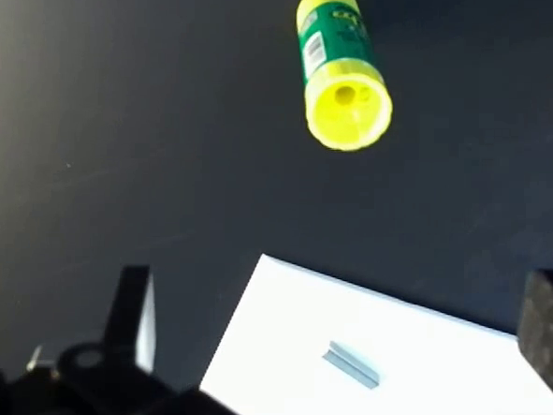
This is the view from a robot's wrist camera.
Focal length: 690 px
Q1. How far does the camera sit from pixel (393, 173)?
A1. 40.6 centimetres

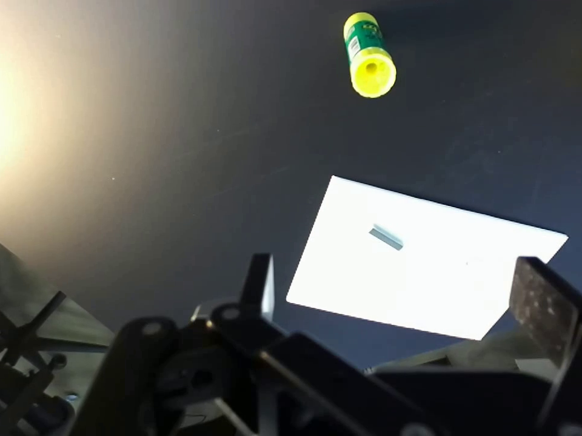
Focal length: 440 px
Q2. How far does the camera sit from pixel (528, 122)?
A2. 44.2 centimetres

